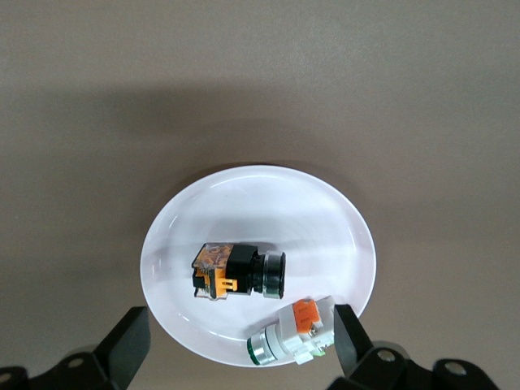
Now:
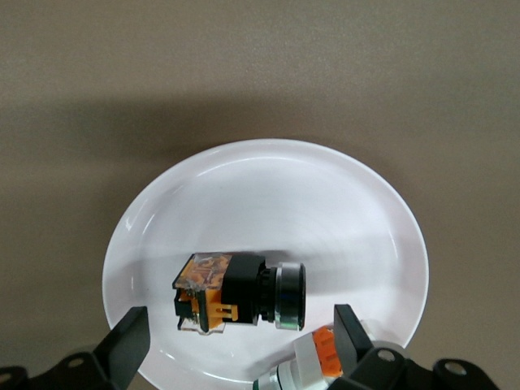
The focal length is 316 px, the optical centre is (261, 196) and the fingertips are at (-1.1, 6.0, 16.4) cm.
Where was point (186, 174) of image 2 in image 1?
[201, 187]
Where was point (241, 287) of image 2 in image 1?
[239, 268]
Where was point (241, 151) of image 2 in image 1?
[242, 171]
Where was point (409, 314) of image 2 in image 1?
[363, 291]
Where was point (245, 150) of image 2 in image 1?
[245, 171]
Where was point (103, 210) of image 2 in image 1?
[139, 211]
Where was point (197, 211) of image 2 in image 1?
[208, 212]
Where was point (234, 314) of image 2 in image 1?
[234, 286]
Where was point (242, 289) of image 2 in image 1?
[240, 269]
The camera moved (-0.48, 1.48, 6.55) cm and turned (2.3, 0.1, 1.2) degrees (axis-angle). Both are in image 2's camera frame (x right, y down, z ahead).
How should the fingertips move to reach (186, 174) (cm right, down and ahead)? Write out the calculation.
Match in image 1: (201, 187)
Lens distortion: small
Corrected for the turn = (201, 187) rotated by (-2.3, -0.1, -1.2) degrees = (200, 201)
Disparity in y = 201 - 174 = 27 px
Pixels from centre = 201 - 196 = 5 px
Depth = (focal length * move down - pixels from centre * move ahead) / disparity = (316 * 1.48 - 5 * 6.55) / 27 = (467.68 - 32.75) / 27 = 434.93 / 27 = 16.1 cm
Right of the camera = (x - centre x) * depth / focal length = (186 - 261) * 16.1 / 316 = -3.8 cm
Down from the camera = (y - centre y) * depth / focal length = (174 - 196) * 16.1 / 316 = -1.1 cm
Offset = (right, down, depth) - fingertips = (-3.8, -1.1, 16.1) - (-1.1, 6.0, 16.4) = (-2.7, -7.1, -0.3) cm
Is that point where the fingertips would close? no
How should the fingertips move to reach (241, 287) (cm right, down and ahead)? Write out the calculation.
Match in image 1: (239, 268)
Lens distortion: small
Corrected for the turn = (239, 268) rotated by (-2.3, -0.1, -1.2) degrees = (240, 282)
Disparity in y = 282 - 287 = -5 px, too small to triangulate
Depth ~ 15.6 cm
Right of the camera = (x - centre x) * depth / focal length = (241 - 261) * 15.6 / 316 = -1.0 cm
Down from the camera = (y - centre y) * depth / focal length = (287 - 196) * 15.6 / 316 = 4.5 cm
Offset = (right, down, depth) - fingertips = (-1.0, 4.5, 15.6) - (-1.1, 6.0, 16.4) = (0.1, -1.5, -0.8) cm
Is that point where the fingertips would close? maybe
